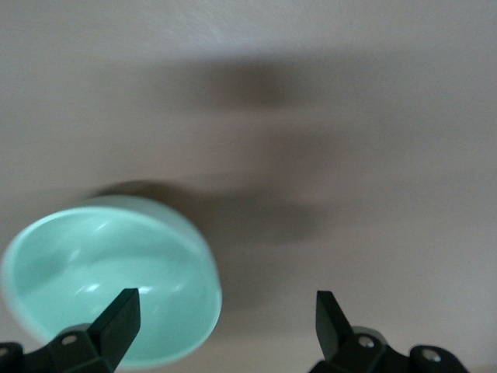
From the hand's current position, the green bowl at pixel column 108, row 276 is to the left.
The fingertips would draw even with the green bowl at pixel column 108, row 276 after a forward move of 2.8 in.
